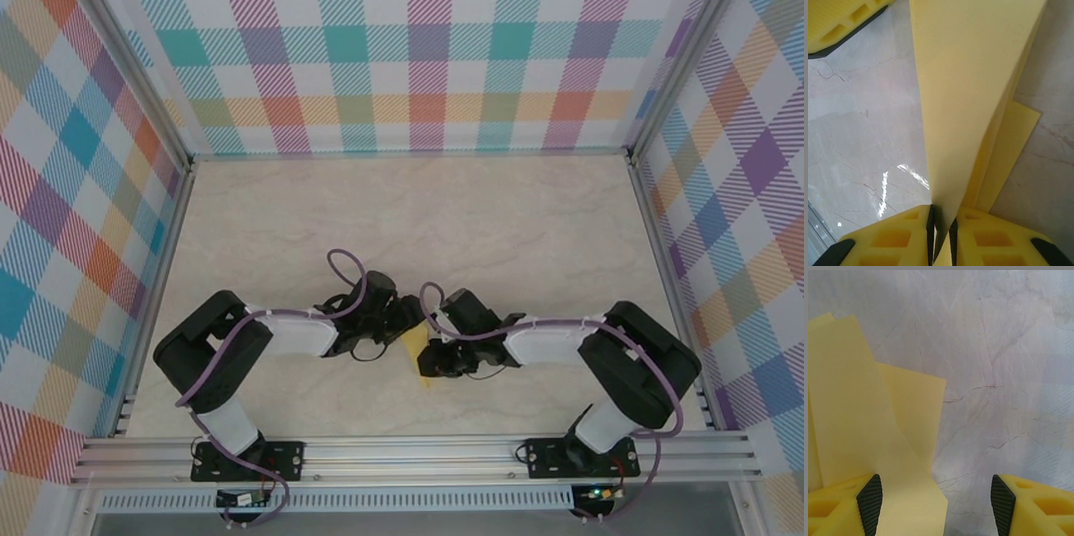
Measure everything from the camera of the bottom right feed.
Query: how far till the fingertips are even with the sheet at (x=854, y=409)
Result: 0.5 cm in the pointing direction.
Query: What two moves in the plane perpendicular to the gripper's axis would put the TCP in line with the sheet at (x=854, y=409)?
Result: Roughly 3.1 cm to the left and 3.4 cm up.
